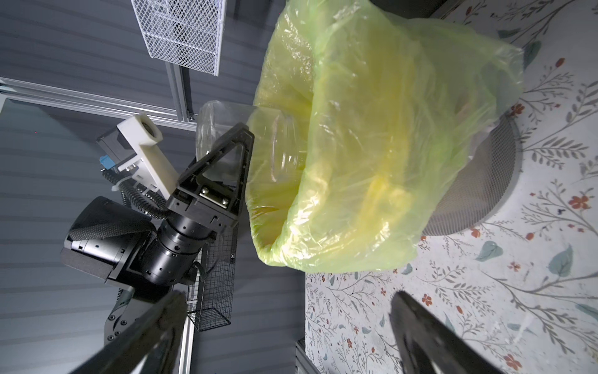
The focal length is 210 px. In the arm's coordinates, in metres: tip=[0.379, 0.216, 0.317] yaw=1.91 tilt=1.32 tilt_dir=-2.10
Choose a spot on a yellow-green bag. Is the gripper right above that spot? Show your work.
Yellow-green bag: pixel (389, 87)
Where the gripper would land: (594, 289)
Error right in the picture: about 0.033 m, after correcting for the viewing angle (in raw pixels, the point is left of the landing spot)
Error up in the picture: about 0.104 m
Picture right, in the arm's axes = (cos(yaw), sin(yaw)) = (cos(1.91), sin(1.91)) = (-0.333, 0.943)
Picture up, in the arm's axes = (-sin(yaw), cos(yaw)) = (-0.943, -0.333)
Move = error right * picture right + error up * picture up = 0.033 * (-0.333, 0.943) + 0.104 * (-0.943, -0.333) = (-0.109, -0.004) m
Target = tip + move = (0.379, 0.216) + (-0.109, -0.004) = (0.270, 0.212) m
Length of the move = sqrt((-0.109)^2 + (-0.004)^2) = 0.109 m
Lined up (within 0.02 m)? 0.109 >= 0.02, so no
